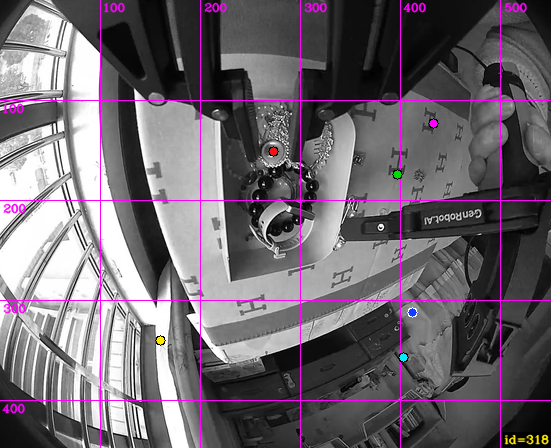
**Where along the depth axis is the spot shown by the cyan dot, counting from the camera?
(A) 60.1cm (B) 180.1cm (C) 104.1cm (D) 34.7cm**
(C) 104.1cm

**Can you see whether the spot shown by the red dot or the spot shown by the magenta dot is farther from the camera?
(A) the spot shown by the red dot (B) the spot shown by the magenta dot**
(B) the spot shown by the magenta dot

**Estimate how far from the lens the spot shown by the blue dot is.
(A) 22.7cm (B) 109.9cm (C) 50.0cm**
(B) 109.9cm

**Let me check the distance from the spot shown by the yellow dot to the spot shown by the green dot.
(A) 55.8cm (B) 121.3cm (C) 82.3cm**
(C) 82.3cm

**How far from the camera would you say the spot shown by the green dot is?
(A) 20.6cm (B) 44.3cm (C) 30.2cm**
(C) 30.2cm

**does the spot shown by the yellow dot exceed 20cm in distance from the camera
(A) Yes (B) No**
(A) Yes

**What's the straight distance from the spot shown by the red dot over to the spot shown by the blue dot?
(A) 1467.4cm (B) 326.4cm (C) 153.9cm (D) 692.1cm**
(C) 153.9cm

